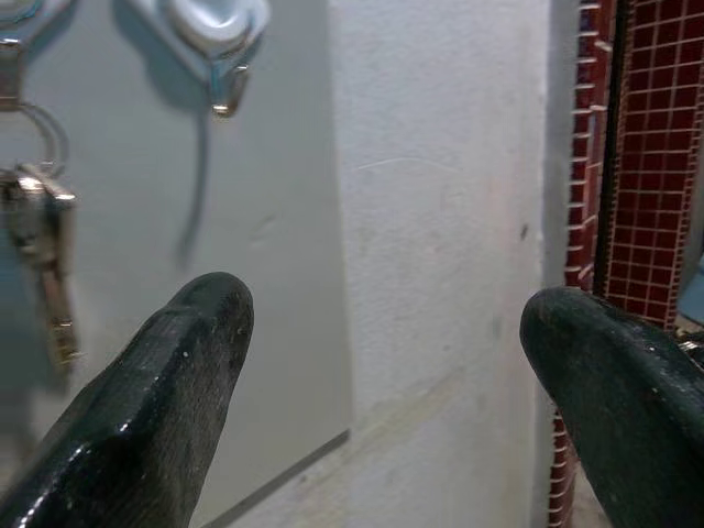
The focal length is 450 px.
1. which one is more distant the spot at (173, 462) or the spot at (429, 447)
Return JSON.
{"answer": "spot at (429, 447)"}
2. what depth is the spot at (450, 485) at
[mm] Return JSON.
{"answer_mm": 381}
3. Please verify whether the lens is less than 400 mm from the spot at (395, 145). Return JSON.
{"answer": true}
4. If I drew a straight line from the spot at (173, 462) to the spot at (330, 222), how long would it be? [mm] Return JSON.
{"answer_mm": 173}
